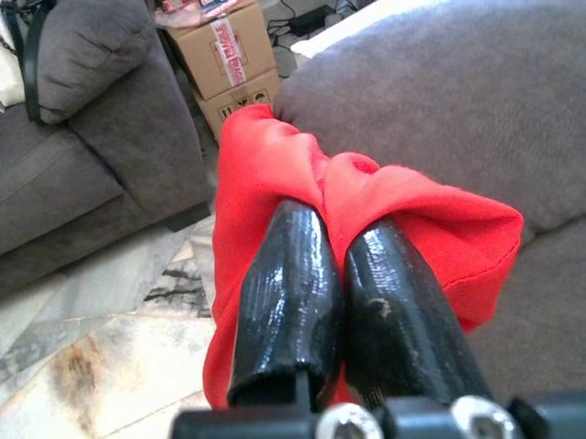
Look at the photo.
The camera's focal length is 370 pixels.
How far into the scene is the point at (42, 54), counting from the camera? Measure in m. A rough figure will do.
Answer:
About 0.62 metres
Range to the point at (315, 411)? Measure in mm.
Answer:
About 60 millimetres
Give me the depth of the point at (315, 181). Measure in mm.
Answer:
About 78 millimetres
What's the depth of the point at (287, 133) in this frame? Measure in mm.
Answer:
About 137 millimetres
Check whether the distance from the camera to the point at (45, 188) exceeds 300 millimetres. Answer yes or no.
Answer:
Yes
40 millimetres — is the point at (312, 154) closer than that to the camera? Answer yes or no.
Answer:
No
